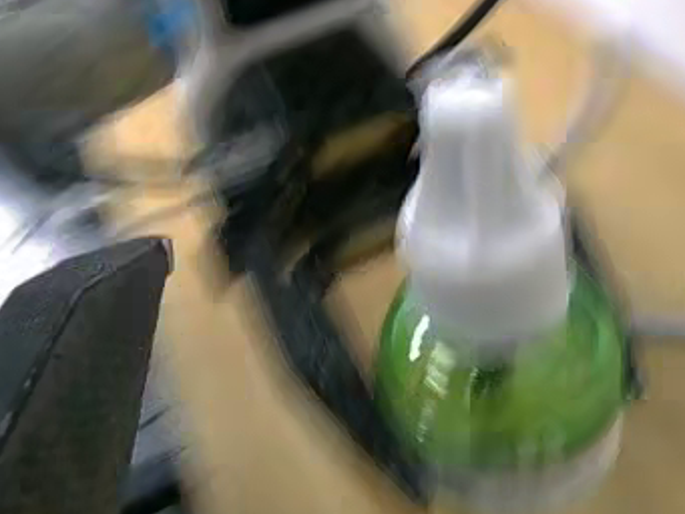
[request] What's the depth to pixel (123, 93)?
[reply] approx. 0.26 m
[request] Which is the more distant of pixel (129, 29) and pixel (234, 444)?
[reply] pixel (234, 444)
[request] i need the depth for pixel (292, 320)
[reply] approx. 0.18 m
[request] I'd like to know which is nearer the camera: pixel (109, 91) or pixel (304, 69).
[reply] pixel (304, 69)
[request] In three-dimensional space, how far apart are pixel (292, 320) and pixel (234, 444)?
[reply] approx. 0.18 m
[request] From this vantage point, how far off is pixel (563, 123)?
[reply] approx. 0.41 m
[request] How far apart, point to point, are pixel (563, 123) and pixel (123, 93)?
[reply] approx. 0.24 m
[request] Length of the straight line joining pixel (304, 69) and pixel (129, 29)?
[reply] approx. 0.07 m
